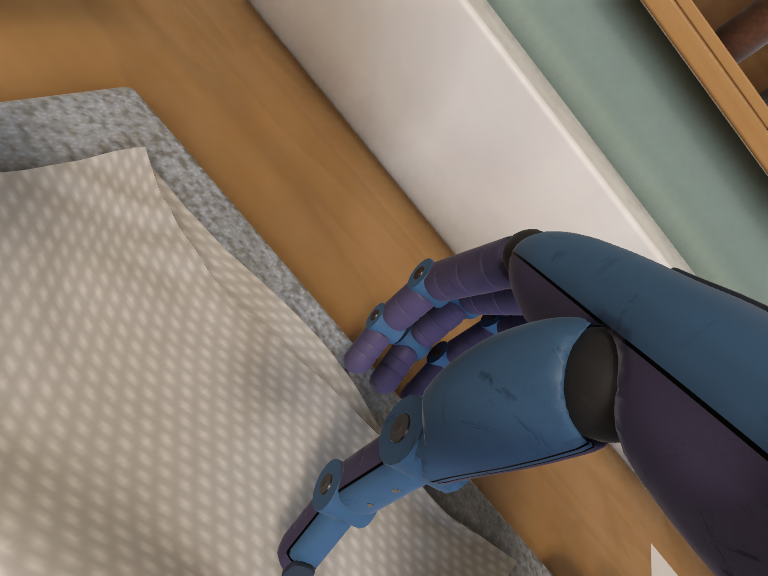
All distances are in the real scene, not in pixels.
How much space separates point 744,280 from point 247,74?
42.6 cm

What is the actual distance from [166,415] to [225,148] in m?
0.177

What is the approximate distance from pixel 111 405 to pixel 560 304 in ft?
0.525

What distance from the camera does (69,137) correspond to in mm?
201

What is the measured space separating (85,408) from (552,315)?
6.33 inches

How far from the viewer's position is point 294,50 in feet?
1.215

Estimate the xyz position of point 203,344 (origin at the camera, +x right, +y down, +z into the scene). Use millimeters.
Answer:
(-81, 25, 194)

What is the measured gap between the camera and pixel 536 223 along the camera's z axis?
0.344m

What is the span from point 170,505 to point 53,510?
3.7 cm

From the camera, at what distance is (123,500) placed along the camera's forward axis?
0.149 m

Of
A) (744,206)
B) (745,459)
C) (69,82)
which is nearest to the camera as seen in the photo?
(745,459)

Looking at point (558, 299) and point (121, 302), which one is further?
point (121, 302)

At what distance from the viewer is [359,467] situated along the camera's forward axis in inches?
5.11

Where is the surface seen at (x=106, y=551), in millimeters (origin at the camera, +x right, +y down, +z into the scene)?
(-86, 82, 134)

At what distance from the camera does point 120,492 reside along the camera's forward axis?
149 millimetres

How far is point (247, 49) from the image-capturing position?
341 millimetres

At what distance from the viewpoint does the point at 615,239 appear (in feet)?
1.059

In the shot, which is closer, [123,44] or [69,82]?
[69,82]

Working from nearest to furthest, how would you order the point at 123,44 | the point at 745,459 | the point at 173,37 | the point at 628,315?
the point at 745,459
the point at 628,315
the point at 123,44
the point at 173,37

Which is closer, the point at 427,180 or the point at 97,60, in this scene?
the point at 97,60

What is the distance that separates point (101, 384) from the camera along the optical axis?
0.531ft

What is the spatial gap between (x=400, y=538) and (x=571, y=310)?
16.9 cm

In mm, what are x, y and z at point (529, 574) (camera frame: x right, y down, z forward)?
(86, 170, 256)
